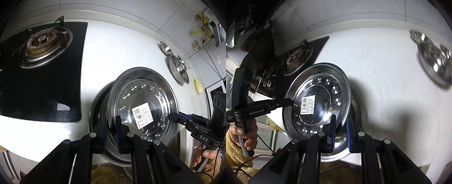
Straight-line distance, the plate seen at <319, 90> to the point at <284, 70>?
=> 0.343 meters
Straight-line distance, the point at <357, 28> to the point at <342, 52>?
=> 0.214 meters
Straight-line distance, the point at <289, 114> to the point at <320, 105>?
=> 0.088 meters
Straight-line distance, the point at <329, 119> to the point at <293, 151>?
=> 0.088 meters
What's the depth of the point at <293, 151> in this frame?
=> 0.056 meters
Is the point at <289, 114> more than 0.079 meters from where the picture was taken?
=> Yes
Quick one: the plate seen at <319, 90> or the point at <284, 70>, which is farther out from the camera?
=> The point at <284, 70>
0.5 meters — is the point at <342, 52> closer than that to the camera?
=> Yes
